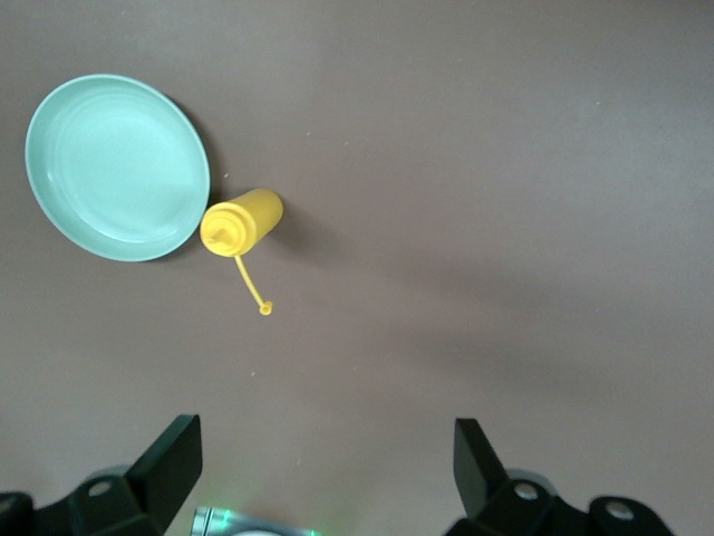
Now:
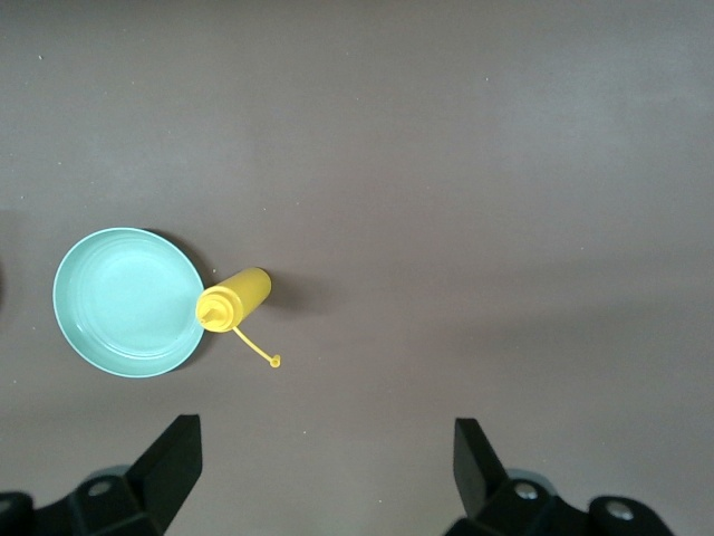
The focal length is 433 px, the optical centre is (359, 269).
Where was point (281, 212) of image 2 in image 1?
[325, 145]
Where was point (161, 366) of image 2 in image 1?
[128, 253]
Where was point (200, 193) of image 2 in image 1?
[244, 84]
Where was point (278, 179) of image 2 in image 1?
[337, 107]
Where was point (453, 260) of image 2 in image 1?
[474, 270]
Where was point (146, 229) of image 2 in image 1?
[168, 97]
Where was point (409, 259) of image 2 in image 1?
[433, 251]
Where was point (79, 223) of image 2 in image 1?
[90, 54]
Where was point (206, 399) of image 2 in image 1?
[166, 304]
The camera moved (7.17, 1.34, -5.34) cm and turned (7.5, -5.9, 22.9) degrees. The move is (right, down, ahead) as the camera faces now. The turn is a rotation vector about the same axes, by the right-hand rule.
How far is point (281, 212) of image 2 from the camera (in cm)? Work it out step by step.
Match in image 1: (325, 145)
Lens distortion: small
Corrected for the turn = (325, 145) rotated by (-7.5, 5.9, -22.9) degrees = (336, 217)
Parallax in x = 336 − 281 = 55 px
Pixels from centre = 336 − 359 = -23 px
Depth = (focal length × move right − pixels from centre × move ahead) ÷ parallax = (433 × 7.17 − (-23) × (-5.34)) ÷ 55 = (3104.61 − 122.82) ÷ 55 = 2981.79 ÷ 55 = 54.2 cm
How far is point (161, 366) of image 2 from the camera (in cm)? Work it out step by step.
Match in image 1: (128, 253)
Lens distortion: small
Corrected for the turn = (128, 253) rotated by (-7.5, 5.9, -22.9) degrees = (201, 388)
Parallax in x = 201 − 161 = 40 px
Pixels from centre = 201 − 359 = -158 px
Depth = (focal length × move right − pixels from centre × move ahead) ÷ parallax = (433 × 7.17 − (-158) × (-5.34)) ÷ 40 = (3104.61 − 843.72) ÷ 40 = 2260.89 ÷ 40 = 56.5 cm
